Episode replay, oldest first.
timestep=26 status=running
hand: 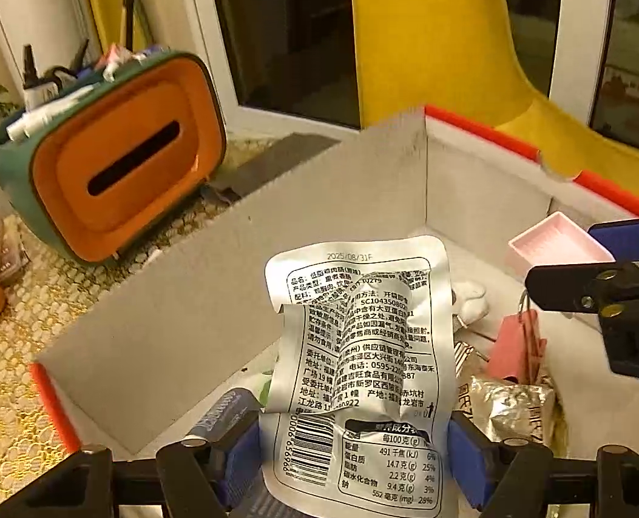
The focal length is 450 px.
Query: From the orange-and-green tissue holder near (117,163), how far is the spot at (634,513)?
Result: Estimated: 37.4 cm.
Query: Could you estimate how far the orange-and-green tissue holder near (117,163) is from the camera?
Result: Somewhere near 33.5 cm.
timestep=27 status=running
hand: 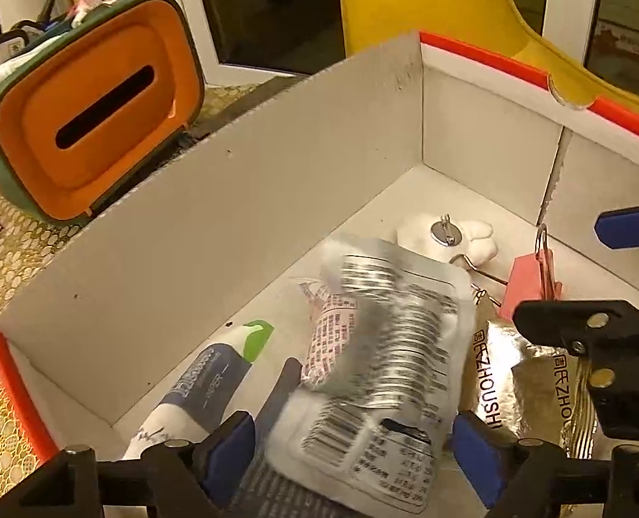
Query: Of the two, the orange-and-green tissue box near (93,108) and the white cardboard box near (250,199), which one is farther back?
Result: the orange-and-green tissue box
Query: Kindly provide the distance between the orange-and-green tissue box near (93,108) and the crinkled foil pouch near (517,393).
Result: approx 32.9 cm
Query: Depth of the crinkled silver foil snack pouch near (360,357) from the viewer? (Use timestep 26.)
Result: It's roughly 13.0 cm from the lens.
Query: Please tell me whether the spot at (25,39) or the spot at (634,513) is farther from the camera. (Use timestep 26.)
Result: The spot at (25,39) is more distant.
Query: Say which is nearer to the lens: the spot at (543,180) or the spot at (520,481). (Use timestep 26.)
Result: The spot at (520,481) is closer to the camera.
